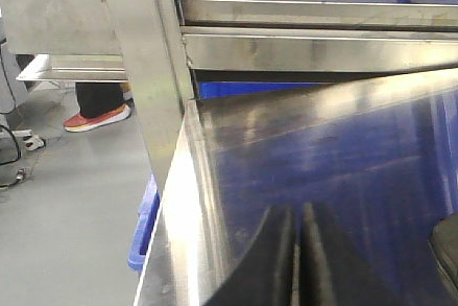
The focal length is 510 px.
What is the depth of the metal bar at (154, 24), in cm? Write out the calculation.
Real span ≈ 6.2 cm
Edges: (117, 35), (178, 18)
Apparent span = √((178 − 117)² + (35 − 18)²) = 63 px
Depth = focal length × real span ÷ apparent span = 510 × 6.2 ÷ 63 = 50.2 cm
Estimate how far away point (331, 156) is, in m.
0.431
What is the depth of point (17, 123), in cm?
216.7
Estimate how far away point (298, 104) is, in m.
0.509
